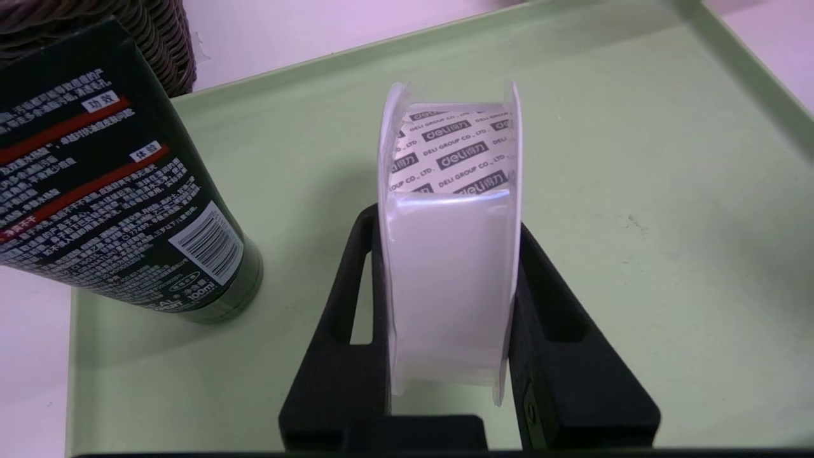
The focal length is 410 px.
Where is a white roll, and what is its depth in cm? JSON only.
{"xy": [450, 144], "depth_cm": 14.2}
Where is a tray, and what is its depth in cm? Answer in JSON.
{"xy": [668, 193], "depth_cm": 21.0}
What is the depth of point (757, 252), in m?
0.194
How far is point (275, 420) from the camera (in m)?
0.176
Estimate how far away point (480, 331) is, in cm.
13.4
